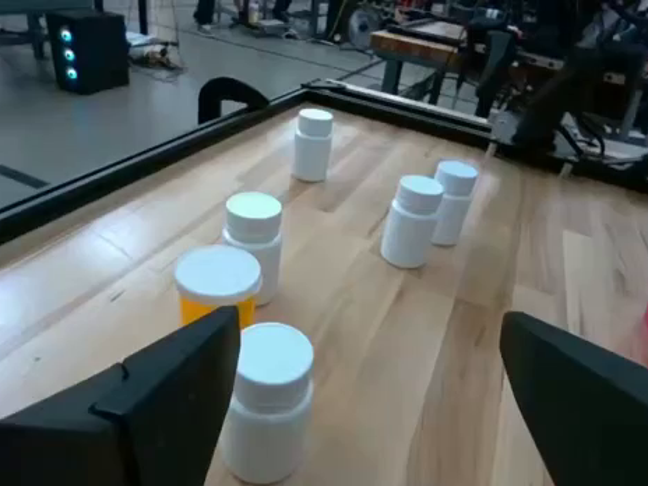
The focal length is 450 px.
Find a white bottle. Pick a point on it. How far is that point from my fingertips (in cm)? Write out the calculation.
Where the fingertips would meet: pixel (378, 334), depth ≈ 11.0 cm
White bottle: pixel (409, 228), depth ≈ 36.1 cm
Ahead = object depth − fingertip depth = 36.1 − 11.0 = 25.1 cm
Right of the fingertips ≈ 4.8 cm
Down from the fingertips ≈ -4.1 cm
Total distance = √(ahead² + right² + down²) = √(25.1² + 4.8² + (-4.1)²) = 25.9 cm
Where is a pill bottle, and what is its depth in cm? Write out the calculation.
Pixel: (217, 270)
Opposite edges: (177, 282), (259, 288)
Apparent span = √((259 − 177)² + (288 − 282)²) = 82 px
True span ≈ 4.0 cm
Distance from the camera = focal length × true span ÷ apparent span = 450 × 4.0 ÷ 82 = 22.0 cm
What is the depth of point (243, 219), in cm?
27.7
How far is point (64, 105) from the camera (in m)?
2.83
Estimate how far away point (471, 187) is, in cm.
39.7
